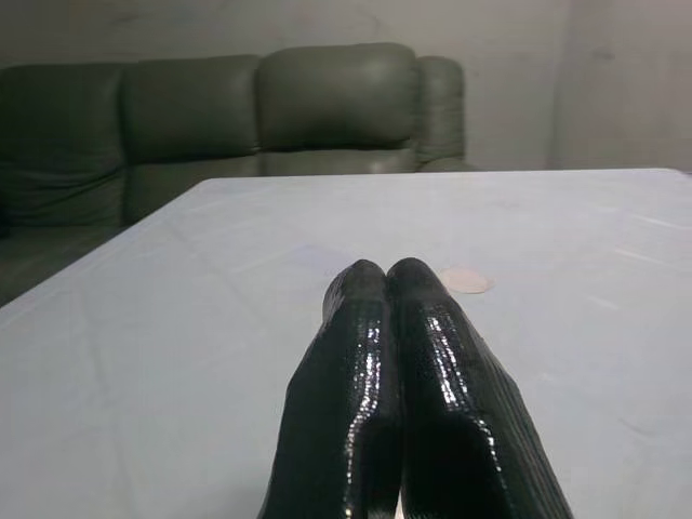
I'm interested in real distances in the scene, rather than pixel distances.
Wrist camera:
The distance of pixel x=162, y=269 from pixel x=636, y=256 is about 431 mm.
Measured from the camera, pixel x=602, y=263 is 380 mm away.
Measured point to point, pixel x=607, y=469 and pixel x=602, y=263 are 238 mm apart.
